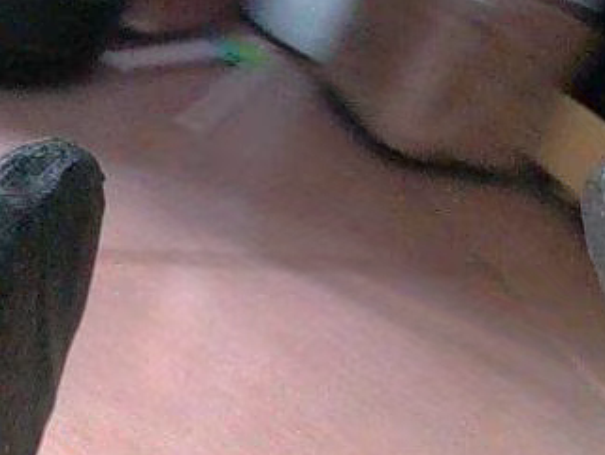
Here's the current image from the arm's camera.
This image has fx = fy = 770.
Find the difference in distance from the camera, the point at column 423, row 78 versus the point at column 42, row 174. Around 309 mm.
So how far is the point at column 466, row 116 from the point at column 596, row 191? Around 314 mm.
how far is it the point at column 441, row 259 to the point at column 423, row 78 Around 100 mm.
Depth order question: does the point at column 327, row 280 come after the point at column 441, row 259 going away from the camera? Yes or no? No.
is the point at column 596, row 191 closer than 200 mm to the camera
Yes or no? Yes.
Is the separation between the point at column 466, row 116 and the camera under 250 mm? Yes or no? No.
